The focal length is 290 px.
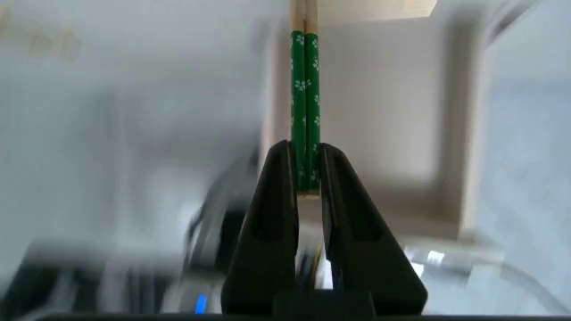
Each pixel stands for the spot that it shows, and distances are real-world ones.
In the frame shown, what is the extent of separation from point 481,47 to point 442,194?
0.278m

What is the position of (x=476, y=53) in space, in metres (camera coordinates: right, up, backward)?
(0.293, 0.163, -0.436)

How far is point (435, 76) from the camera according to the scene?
575 millimetres

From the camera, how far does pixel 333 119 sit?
0.642 meters

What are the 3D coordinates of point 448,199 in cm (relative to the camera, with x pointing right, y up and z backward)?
(31.5, -7.4, -55.2)

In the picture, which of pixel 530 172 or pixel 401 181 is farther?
pixel 530 172

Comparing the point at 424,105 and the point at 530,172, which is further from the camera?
the point at 530,172

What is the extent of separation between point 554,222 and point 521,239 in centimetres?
9.3

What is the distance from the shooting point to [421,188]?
1.946ft

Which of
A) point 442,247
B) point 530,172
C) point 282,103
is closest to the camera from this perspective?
point 442,247

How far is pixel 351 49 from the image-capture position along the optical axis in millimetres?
612

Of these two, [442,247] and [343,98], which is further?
[343,98]

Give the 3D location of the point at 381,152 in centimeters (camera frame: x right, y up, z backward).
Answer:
(20.6, 1.6, -61.2)

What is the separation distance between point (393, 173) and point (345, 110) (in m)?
0.168

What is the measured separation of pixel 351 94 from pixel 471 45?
238 millimetres

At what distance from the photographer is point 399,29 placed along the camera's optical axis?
578 mm

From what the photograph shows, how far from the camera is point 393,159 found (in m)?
0.607

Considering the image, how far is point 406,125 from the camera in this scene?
59.8 cm

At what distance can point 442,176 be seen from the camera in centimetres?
57.7

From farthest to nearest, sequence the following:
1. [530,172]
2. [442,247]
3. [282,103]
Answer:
[530,172]
[282,103]
[442,247]

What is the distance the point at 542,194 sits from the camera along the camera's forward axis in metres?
0.802

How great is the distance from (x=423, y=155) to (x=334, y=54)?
28.2 cm

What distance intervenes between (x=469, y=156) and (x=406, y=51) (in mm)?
254
